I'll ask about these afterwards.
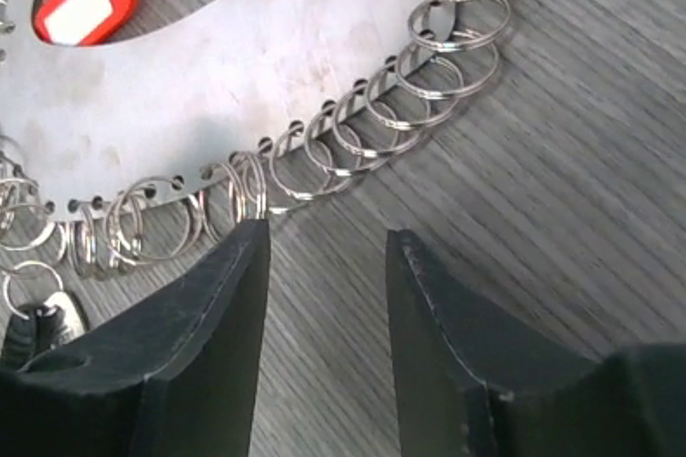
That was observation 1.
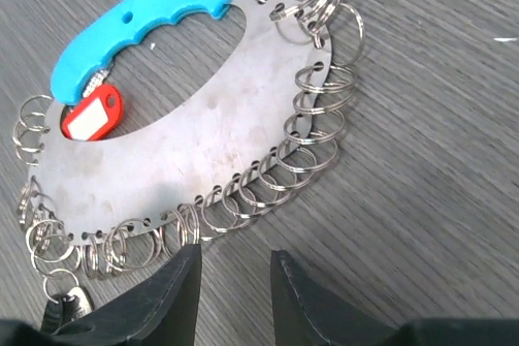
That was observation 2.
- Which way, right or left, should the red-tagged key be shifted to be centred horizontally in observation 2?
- Right.
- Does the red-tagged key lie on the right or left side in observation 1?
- Left.
